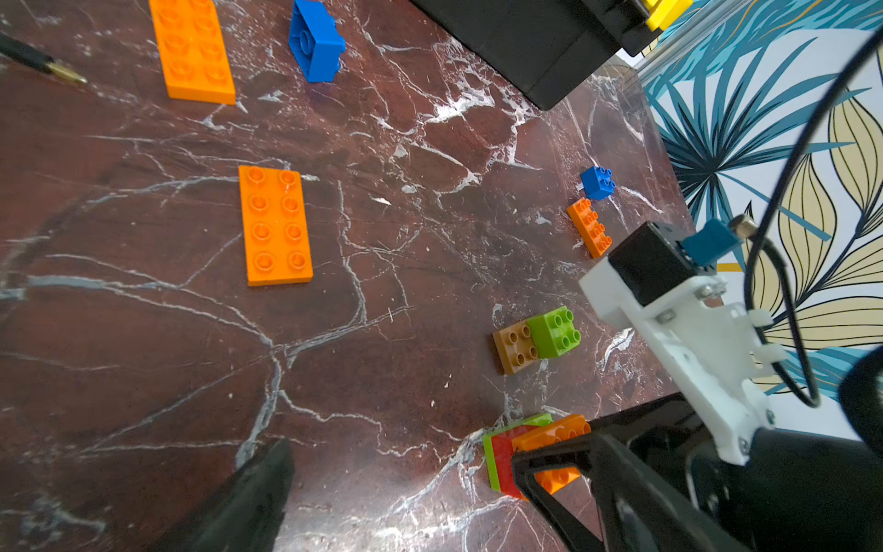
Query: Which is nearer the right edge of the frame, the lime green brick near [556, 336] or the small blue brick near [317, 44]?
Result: the lime green brick
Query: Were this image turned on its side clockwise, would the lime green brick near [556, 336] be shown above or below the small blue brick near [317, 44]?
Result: below
